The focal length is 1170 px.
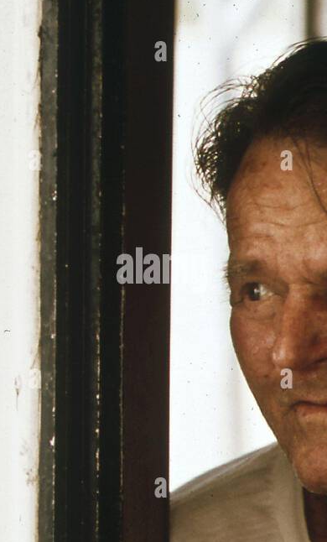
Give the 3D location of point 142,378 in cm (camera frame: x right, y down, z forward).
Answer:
(-4, 20, 216)

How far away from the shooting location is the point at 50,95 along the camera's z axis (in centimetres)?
195

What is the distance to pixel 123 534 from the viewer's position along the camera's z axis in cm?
211

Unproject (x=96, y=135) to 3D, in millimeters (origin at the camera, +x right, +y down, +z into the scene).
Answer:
(-115, -229, 1996)

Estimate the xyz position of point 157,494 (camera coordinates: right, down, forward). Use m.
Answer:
(-0.01, 0.42, 2.21)

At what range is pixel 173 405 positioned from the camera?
2.23 meters

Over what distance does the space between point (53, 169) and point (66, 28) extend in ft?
0.77

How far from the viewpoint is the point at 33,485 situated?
6.56 feet

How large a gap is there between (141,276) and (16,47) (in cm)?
46

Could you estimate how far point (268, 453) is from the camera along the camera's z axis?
88.9 inches

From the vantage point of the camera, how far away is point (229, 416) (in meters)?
2.22

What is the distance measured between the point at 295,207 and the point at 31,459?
0.64 m

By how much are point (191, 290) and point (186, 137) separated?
29cm

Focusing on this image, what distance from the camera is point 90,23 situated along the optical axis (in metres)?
1.99

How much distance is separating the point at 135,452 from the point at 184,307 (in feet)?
0.95

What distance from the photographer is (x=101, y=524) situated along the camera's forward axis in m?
2.02

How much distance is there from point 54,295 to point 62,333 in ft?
0.22

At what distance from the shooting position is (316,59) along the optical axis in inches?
85.3
